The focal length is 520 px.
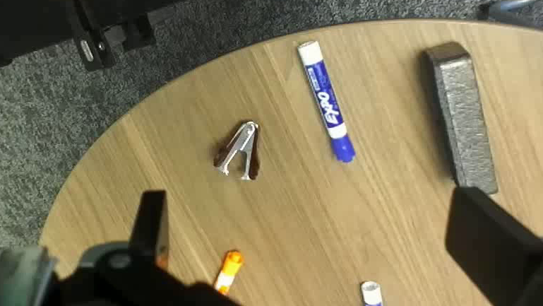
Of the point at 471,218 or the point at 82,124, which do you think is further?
the point at 82,124

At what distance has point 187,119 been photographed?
0.536 metres

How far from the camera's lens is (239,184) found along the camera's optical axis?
1.821 ft

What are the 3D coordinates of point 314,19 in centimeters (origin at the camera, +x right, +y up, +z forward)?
(9.8, 31.0, 122.2)

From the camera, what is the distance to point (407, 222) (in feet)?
1.768

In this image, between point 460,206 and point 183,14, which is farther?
point 183,14

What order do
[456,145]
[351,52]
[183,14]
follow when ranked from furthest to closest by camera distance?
[183,14], [351,52], [456,145]

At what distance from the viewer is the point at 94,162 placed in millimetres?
574

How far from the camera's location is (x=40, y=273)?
10.3 centimetres

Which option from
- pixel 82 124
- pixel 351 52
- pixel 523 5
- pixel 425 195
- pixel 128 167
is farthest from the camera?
pixel 82 124

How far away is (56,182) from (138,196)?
1124mm

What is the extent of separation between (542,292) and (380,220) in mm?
449

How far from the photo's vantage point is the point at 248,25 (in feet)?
4.123

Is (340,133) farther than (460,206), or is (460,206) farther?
(340,133)

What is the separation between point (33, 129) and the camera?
59.06 inches

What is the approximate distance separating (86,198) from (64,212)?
39 millimetres

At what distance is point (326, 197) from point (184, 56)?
2.872 ft

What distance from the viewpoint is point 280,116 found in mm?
518

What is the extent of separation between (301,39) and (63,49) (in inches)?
42.61

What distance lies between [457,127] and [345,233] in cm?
17.2

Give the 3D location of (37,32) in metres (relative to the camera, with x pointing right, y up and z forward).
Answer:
(-0.235, 0.122, 0.503)

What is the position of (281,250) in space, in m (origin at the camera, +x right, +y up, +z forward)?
(0.010, -0.108, 0.579)

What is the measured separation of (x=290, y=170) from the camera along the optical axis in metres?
0.540
